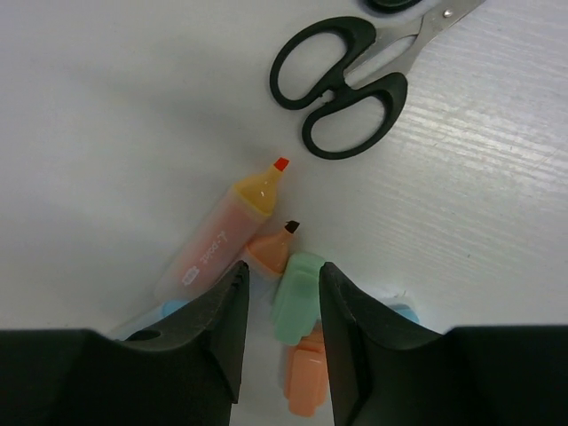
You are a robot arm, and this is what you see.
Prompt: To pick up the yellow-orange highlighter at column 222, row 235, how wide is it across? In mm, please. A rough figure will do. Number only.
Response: 25

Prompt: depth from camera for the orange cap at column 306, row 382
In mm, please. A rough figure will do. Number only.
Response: 178

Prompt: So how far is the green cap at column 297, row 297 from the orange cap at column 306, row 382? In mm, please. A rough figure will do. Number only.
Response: 47

